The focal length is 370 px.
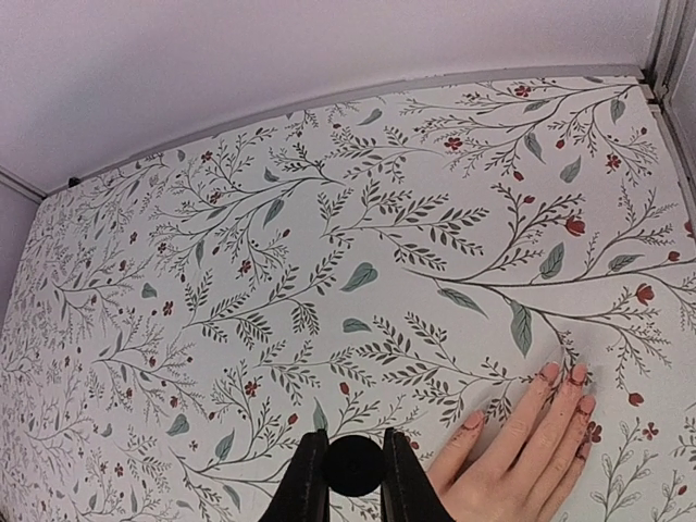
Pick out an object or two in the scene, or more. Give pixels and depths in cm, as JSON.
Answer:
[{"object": "cap", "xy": [352, 465], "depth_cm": 7.5}, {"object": "nails", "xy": [549, 372], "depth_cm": 19.5}]

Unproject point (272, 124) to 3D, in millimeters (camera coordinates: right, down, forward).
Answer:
(-89, -156, 405)

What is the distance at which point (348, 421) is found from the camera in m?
0.255

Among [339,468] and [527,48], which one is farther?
[527,48]

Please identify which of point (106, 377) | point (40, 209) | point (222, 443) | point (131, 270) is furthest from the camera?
point (40, 209)

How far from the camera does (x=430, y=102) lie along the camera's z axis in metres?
0.334

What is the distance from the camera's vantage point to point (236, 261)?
0.348 meters

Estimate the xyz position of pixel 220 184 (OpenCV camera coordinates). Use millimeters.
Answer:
(-148, -86, 401)

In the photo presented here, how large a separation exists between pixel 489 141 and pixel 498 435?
0.234 meters

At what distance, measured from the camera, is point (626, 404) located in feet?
0.612

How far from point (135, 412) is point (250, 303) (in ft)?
0.624

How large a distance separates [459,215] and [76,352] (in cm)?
51.0

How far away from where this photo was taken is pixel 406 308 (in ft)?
0.890

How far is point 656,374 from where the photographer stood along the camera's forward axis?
184 millimetres

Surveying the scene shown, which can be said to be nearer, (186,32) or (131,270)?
(186,32)

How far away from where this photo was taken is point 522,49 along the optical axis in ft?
1.016

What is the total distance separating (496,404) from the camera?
223 millimetres

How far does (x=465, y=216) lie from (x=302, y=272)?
14.3 centimetres
